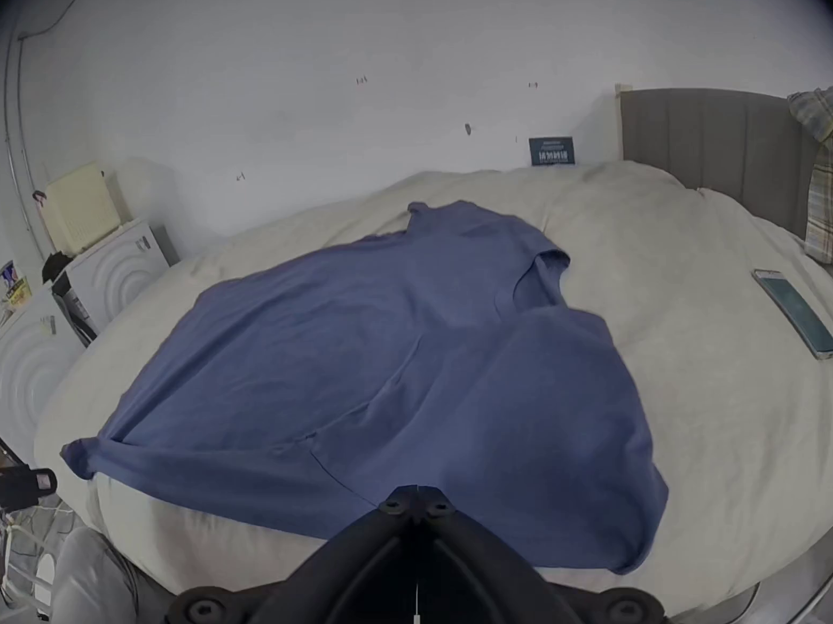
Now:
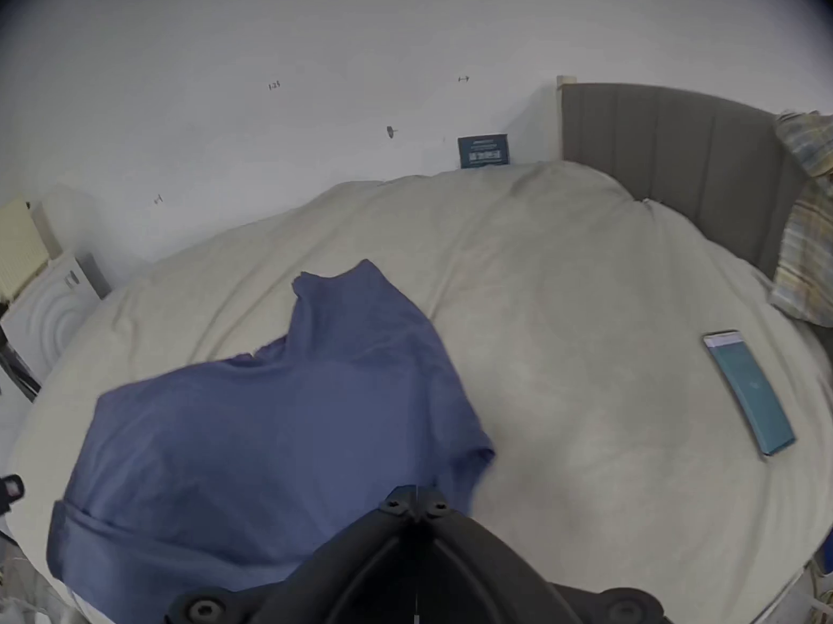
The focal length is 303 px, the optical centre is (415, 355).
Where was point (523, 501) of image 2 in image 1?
[638, 349]
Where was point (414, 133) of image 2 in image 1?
[488, 131]
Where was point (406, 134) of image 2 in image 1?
[481, 131]
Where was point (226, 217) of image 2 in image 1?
[306, 197]
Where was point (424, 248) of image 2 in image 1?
[515, 207]
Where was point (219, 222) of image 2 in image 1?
[299, 201]
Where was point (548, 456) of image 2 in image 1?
[650, 323]
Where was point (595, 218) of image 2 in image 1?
[655, 196]
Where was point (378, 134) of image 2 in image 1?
[454, 130]
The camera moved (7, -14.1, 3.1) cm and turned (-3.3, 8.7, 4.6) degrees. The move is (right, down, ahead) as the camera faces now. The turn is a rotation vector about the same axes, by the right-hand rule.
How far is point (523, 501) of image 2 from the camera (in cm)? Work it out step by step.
Match in image 1: (638, 349)
Lens distortion: too large to triangulate
Depth ≈ 20.2 cm
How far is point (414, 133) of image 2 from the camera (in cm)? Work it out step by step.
Match in image 1: (488, 131)
Lens distortion: too large to triangulate
Depth ≈ 84.5 cm
